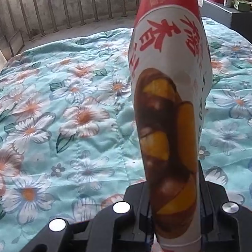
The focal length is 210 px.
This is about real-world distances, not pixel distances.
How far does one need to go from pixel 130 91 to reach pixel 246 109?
16.4cm

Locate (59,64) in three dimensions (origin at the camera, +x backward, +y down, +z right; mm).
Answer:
(-392, -118, -137)

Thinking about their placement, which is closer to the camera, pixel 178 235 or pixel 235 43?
pixel 178 235

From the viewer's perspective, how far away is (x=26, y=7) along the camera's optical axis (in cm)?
172.1

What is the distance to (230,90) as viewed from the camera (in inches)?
10.86

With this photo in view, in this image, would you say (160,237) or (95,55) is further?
(95,55)

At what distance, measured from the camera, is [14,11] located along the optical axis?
1718mm

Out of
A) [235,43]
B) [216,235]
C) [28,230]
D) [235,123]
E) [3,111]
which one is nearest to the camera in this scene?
[216,235]

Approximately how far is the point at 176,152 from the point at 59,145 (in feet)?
0.650

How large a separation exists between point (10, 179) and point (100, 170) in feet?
0.363

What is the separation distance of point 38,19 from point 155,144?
229.8 cm

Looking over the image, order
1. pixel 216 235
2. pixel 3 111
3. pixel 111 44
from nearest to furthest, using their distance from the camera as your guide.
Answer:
pixel 216 235 → pixel 3 111 → pixel 111 44

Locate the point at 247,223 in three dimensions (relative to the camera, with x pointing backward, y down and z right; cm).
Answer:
(-6.1, 3.7, 4.3)

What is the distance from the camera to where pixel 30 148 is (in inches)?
9.52

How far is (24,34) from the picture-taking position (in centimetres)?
192.3

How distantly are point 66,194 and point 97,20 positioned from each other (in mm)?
2126

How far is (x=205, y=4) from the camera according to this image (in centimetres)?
94.6

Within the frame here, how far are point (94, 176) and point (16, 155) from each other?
0.110 meters

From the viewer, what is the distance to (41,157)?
0.761ft

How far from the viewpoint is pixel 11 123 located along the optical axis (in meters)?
0.283

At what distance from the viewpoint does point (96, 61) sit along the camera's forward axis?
14.69 inches

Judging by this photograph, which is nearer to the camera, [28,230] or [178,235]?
[178,235]

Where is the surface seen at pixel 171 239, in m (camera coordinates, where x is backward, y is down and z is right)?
(-0.076, 0.047, 0.016)
